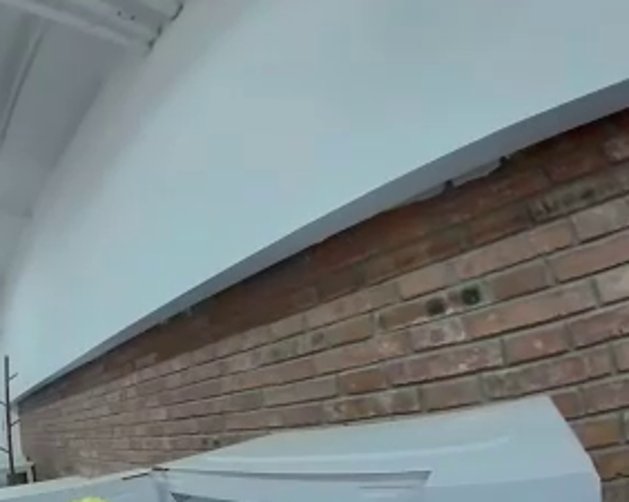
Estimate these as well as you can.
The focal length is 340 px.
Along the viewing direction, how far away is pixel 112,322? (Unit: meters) I'd estimate 1.168 m.
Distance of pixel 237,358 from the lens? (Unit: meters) Approximately 0.932 m.
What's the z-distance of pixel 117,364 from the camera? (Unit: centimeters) 133.5 cm.
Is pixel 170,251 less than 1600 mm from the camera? Yes.
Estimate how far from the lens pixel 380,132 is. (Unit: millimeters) Its depth is about 686 mm.
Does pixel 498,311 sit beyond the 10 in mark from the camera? Yes.
